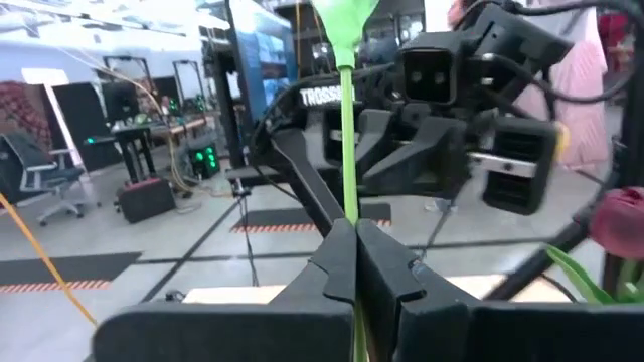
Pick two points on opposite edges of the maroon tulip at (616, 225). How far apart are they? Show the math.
Actual size ≈ 4.1 cm
Edge pixels: (616, 189), (616, 255)
Apparent size = 255 - 189 = 66 px
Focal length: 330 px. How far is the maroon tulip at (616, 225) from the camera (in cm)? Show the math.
Distance = focal length * actual size / apparent size = 330 * 4.1 / 66 = 20.5 cm
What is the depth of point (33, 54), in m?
4.749
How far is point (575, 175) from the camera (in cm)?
325.4
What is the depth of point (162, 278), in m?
2.450
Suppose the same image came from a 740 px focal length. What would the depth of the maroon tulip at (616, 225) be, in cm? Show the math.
Distance = focal length * actual size / apparent size = 740 * 4.1 / 66 = 46.0 cm
